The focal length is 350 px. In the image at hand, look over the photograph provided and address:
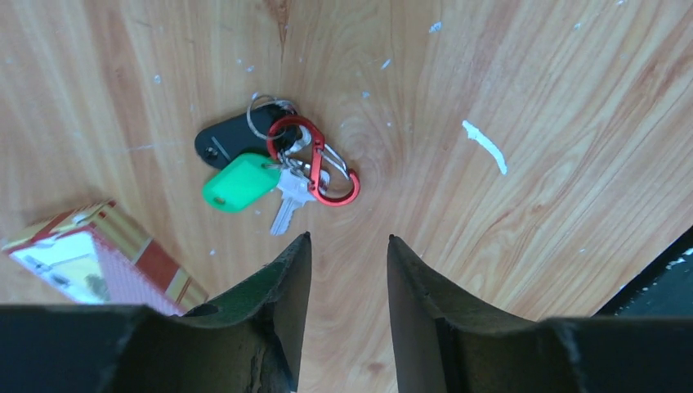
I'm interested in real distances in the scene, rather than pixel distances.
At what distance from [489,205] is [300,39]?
0.370 ft

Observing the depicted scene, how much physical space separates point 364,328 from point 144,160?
17.3cm

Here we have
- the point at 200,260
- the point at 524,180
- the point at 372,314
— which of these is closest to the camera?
the point at 524,180

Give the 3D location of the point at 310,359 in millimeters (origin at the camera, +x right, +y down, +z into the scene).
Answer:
(-34, 128, 283)

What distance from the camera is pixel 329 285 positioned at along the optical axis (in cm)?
21.9

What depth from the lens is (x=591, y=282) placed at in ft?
0.65

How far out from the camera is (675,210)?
163 mm

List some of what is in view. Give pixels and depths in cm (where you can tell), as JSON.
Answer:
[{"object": "red keyring", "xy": [315, 161]}, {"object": "silver blade", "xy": [288, 203], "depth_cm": 17.8}, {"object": "black-headed key", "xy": [231, 137], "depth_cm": 15.4}, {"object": "green-headed key", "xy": [240, 182], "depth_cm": 16.4}]

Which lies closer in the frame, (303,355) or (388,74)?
(388,74)

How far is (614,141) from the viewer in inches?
5.65

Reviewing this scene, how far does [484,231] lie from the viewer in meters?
0.18

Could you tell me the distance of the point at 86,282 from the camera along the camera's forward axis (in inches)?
8.02

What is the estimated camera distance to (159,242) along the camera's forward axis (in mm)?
207

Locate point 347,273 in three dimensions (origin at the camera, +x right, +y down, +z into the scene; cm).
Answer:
(-0.3, 4.3, 21.1)

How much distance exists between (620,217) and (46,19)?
0.26 meters

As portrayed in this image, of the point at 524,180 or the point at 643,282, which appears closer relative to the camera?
the point at 524,180

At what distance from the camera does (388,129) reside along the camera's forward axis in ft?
0.49

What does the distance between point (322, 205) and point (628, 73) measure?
136mm
